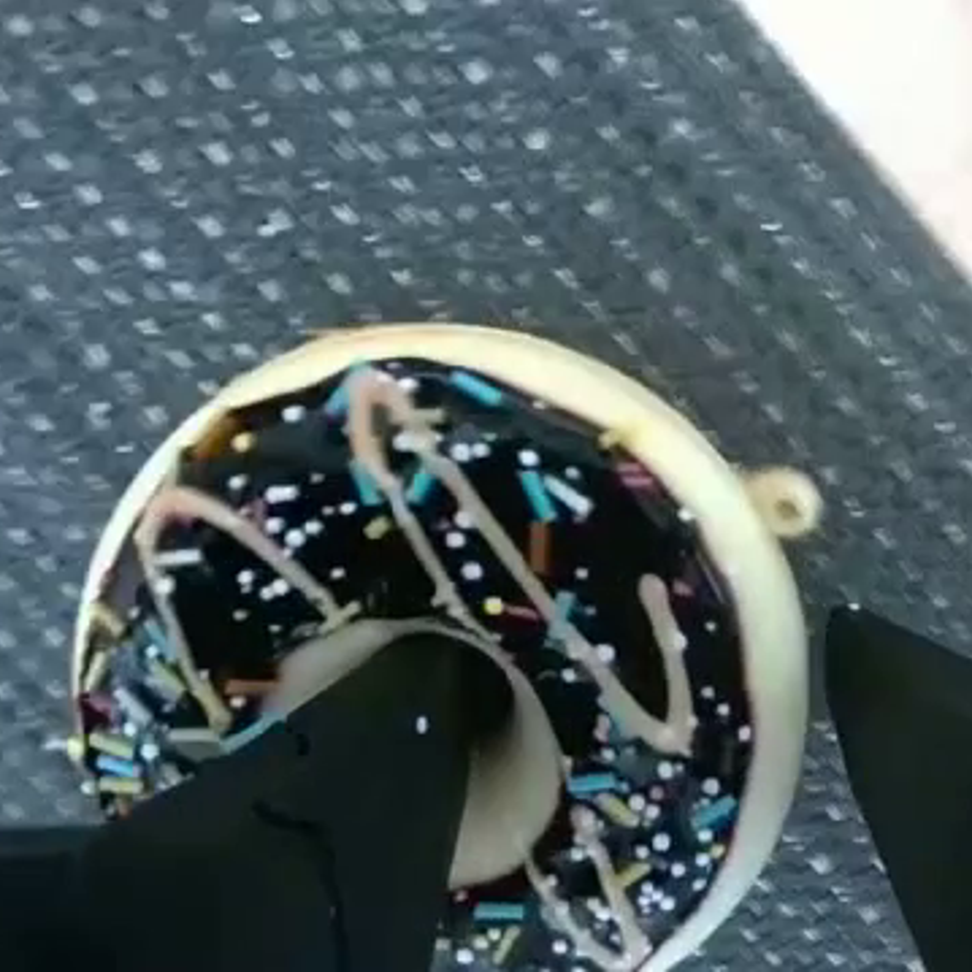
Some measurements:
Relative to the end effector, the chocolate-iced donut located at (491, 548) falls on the left.
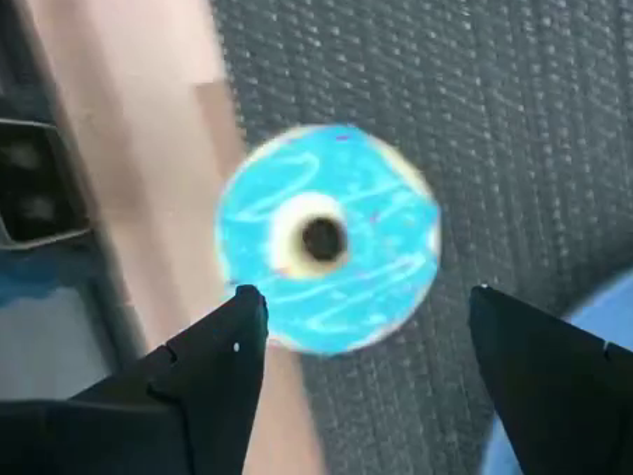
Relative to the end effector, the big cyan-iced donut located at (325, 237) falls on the left.
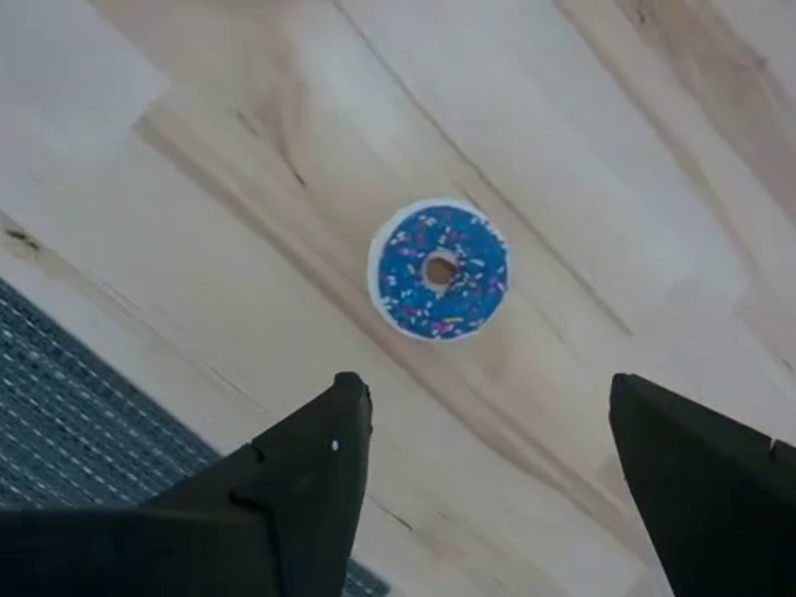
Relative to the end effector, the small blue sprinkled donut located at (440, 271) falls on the left.
